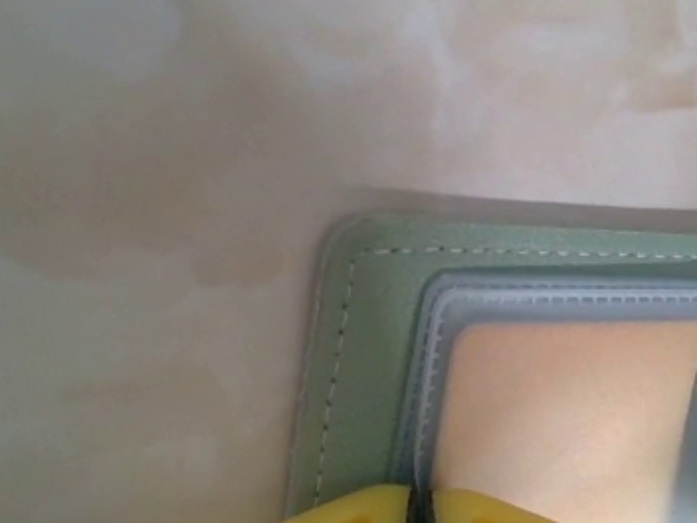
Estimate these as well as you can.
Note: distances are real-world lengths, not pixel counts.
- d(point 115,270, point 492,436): 50 millimetres
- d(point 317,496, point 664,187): 58 millimetres
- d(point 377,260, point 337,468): 26 millimetres
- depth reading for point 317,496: 94 millimetres
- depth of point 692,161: 97 millimetres
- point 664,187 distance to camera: 97 millimetres
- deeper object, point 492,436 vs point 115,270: Point 492,436
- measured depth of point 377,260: 86 millimetres
